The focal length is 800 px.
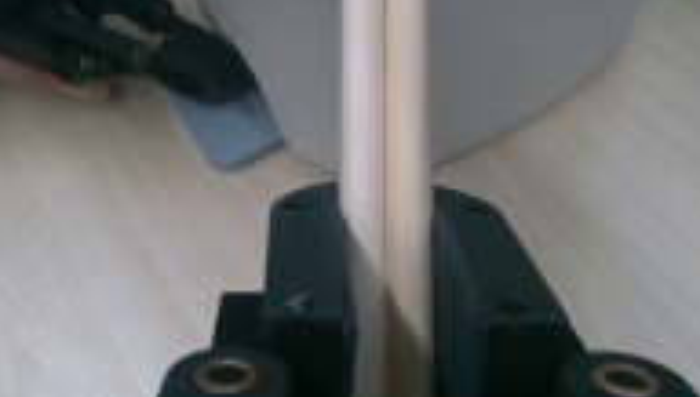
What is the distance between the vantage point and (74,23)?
0.995 ft

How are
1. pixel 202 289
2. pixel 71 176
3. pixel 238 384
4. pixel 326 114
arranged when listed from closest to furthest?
pixel 238 384 < pixel 326 114 < pixel 202 289 < pixel 71 176

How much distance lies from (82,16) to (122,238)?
0.094 meters

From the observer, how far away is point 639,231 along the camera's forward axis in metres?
0.320

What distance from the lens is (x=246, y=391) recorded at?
2.71 inches

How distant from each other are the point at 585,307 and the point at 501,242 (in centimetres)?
23.0

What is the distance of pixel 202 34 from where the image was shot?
1.084ft

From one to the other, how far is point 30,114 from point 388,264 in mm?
314

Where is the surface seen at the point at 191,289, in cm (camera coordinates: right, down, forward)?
(-6.5, 3.7, 32.2)

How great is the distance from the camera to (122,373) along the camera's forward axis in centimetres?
30.9

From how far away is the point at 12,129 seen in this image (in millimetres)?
364

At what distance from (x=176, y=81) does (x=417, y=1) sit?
0.744 ft

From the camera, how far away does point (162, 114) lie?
0.361 meters

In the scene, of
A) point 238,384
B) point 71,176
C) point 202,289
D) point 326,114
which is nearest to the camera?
point 238,384

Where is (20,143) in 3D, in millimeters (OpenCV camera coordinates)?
(-154, -26, 360)

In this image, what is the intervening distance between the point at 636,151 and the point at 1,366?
10.80 inches

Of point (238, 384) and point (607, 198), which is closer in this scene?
point (238, 384)

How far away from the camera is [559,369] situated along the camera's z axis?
7.4cm

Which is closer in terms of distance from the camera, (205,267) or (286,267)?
(286,267)

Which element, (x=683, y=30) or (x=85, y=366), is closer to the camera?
(x=85, y=366)

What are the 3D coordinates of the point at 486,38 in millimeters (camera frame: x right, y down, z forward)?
(46, -55, 275)

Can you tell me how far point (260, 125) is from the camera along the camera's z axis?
343mm
